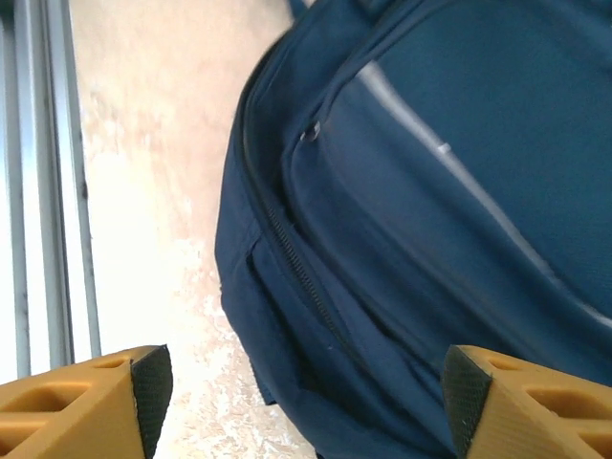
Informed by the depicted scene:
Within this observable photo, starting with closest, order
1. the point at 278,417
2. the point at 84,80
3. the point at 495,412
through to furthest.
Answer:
the point at 495,412 < the point at 278,417 < the point at 84,80

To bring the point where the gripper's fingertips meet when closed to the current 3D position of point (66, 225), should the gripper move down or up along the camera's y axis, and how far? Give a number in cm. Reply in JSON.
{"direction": "up", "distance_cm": 3.8}

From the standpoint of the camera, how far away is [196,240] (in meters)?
0.229

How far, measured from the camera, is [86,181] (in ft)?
0.771

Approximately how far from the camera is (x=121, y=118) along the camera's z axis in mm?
247

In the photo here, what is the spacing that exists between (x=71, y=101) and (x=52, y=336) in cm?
15.2

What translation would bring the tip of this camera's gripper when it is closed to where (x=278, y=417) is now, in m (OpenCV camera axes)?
(-0.017, 0.069, 0.112)

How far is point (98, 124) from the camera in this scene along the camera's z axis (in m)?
0.245

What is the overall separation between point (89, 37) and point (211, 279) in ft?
0.642

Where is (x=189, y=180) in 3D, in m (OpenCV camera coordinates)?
(-0.075, -0.031, 0.239)

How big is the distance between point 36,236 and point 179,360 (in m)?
0.116

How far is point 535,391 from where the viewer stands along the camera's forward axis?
70 mm

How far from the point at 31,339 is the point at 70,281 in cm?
3.7

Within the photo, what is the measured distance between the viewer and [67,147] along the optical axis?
0.790 feet

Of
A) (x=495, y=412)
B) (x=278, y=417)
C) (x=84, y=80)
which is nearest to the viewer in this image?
(x=495, y=412)

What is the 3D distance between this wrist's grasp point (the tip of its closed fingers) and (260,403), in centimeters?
13.2

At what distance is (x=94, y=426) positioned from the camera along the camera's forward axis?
0.063 metres

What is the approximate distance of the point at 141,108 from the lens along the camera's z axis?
0.250 m

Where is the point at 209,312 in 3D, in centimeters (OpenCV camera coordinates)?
(-5.7, 4.9, 21.8)

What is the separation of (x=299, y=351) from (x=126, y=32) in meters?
0.250

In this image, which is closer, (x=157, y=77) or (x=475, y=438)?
(x=475, y=438)

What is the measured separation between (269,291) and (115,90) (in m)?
0.182

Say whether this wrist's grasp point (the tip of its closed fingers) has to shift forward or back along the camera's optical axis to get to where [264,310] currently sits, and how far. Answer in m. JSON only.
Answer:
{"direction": "forward", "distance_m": 0.086}

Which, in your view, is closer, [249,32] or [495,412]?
[495,412]

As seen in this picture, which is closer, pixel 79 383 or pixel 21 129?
pixel 79 383

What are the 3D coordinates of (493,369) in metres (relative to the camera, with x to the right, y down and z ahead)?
(0.038, 0.029, 0.076)

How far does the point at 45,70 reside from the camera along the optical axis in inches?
10.05
